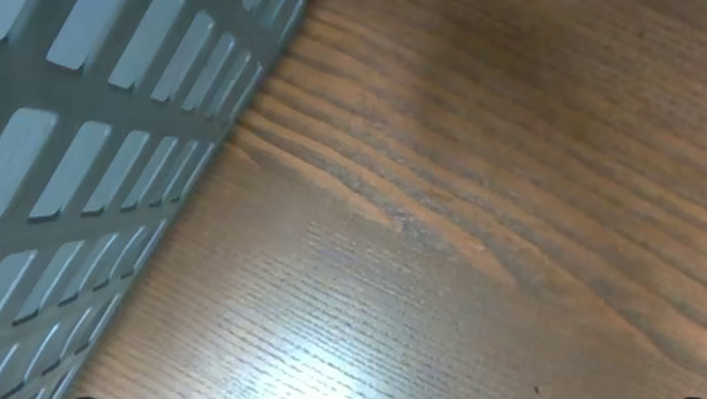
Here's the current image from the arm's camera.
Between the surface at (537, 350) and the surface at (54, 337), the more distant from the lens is the surface at (537, 350).
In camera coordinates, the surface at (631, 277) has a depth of 25.9 centimetres.
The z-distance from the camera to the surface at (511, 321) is 26.5 centimetres.
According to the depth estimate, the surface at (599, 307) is 26.0 centimetres from the camera.
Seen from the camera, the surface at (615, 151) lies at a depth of 26.1 centimetres.
